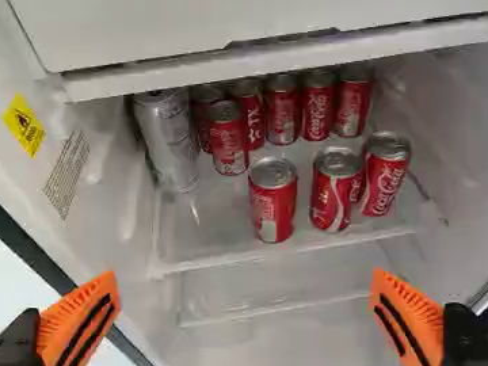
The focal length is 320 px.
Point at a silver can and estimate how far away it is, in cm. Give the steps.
Position in the image: (166, 134)
Edge pixels: (146, 146), (194, 137)
Size in the image = sqrt((194 - 146)^2 + (146 - 137)^2) = 49 px
Actual size ≈ 6.5 cm
Depth = focal length * actual size / size in the image = 320 * 6.5 / 49 = 42.4 cm
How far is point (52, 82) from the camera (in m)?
0.24
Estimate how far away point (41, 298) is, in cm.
85.1
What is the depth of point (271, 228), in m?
0.40
